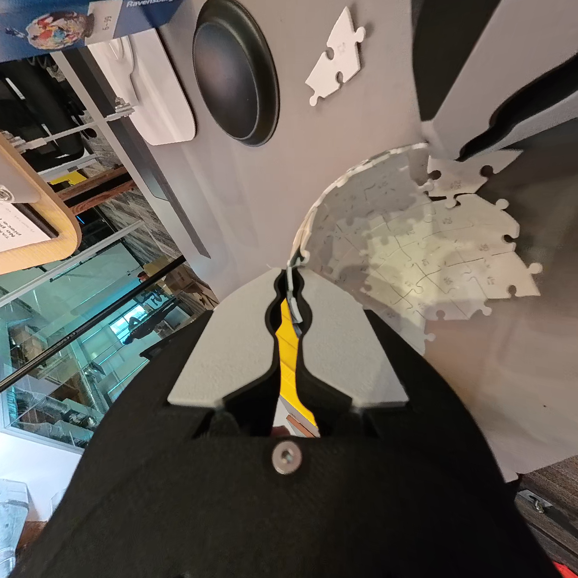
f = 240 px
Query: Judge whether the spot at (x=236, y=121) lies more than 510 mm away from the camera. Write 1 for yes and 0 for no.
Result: 0
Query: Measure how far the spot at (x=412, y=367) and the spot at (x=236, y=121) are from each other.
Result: 228 mm
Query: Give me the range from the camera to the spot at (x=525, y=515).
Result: 1791 mm
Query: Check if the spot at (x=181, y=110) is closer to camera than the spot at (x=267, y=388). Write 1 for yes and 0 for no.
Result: 0
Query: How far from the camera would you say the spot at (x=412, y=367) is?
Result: 72 mm
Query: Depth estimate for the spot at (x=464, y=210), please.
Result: 145 mm
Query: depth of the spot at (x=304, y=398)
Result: 74 mm
